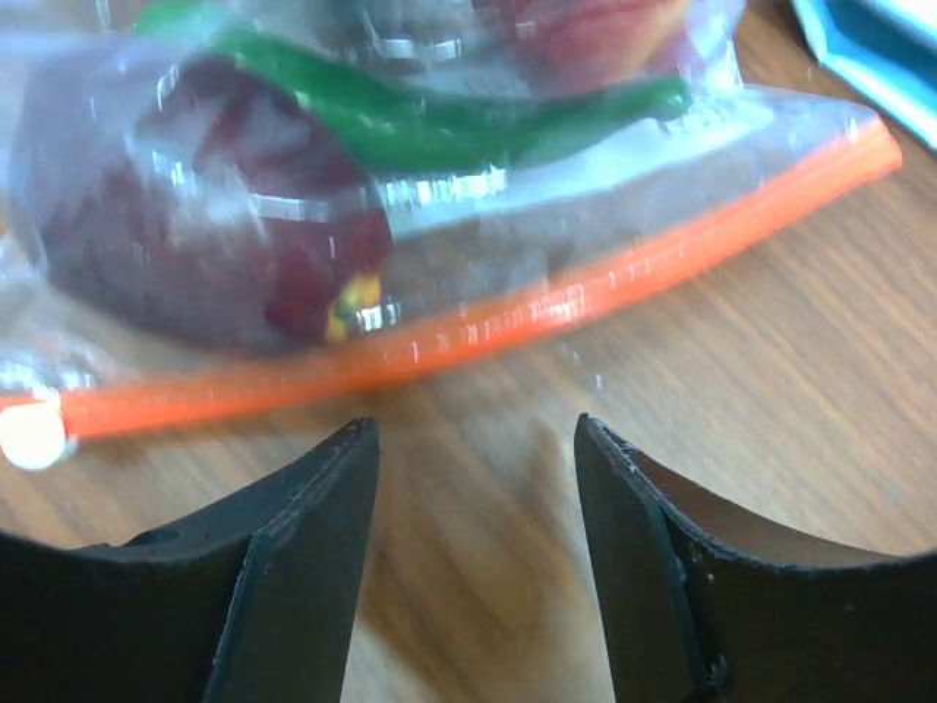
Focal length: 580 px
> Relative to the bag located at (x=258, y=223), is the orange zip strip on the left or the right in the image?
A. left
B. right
B
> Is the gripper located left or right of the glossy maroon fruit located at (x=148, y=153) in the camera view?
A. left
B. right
B
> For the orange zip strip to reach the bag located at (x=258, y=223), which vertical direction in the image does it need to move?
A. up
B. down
A
